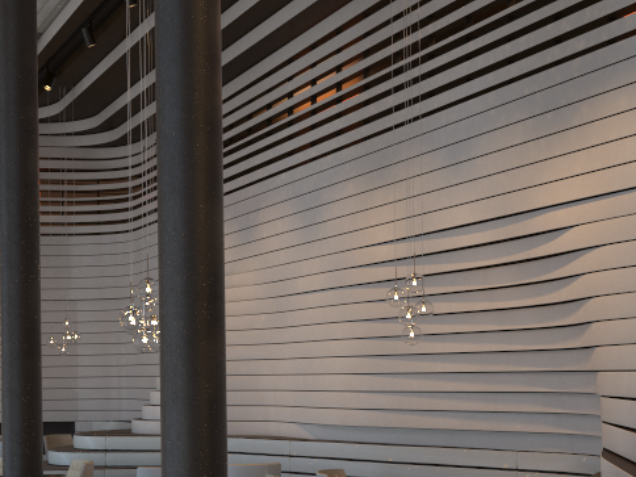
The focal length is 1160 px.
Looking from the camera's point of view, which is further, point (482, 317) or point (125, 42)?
point (125, 42)

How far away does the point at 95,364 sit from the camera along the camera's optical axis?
60.4 ft

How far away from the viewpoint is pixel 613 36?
8.68 m

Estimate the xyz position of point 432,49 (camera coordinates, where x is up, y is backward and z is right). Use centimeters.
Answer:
(167, -1080, 100)

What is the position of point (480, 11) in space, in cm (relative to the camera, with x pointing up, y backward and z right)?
(191, -1037, 135)

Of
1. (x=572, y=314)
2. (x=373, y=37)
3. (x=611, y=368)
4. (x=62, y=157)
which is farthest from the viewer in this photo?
(x=62, y=157)

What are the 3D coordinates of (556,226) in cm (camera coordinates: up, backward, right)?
(7, -915, 179)

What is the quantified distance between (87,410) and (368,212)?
8624 mm

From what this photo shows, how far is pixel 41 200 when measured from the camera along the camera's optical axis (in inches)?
733

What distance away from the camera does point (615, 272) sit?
8497 mm

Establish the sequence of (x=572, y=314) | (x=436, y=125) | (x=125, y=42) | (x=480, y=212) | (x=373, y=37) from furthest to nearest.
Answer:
1. (x=125, y=42)
2. (x=373, y=37)
3. (x=436, y=125)
4. (x=480, y=212)
5. (x=572, y=314)

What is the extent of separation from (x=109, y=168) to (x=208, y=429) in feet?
43.6

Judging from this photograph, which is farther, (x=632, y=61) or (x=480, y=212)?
(x=480, y=212)

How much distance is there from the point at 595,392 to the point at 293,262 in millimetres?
4813

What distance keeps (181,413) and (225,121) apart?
30.8ft

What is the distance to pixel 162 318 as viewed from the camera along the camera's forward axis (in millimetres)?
6411

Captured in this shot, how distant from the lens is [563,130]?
915 centimetres

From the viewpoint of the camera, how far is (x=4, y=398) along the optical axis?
10211 mm

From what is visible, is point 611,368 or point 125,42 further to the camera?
point 125,42

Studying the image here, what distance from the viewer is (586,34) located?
29.3ft

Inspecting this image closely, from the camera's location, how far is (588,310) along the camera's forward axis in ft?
29.1

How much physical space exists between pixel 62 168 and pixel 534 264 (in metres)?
11.0

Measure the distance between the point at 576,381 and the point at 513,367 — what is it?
73cm
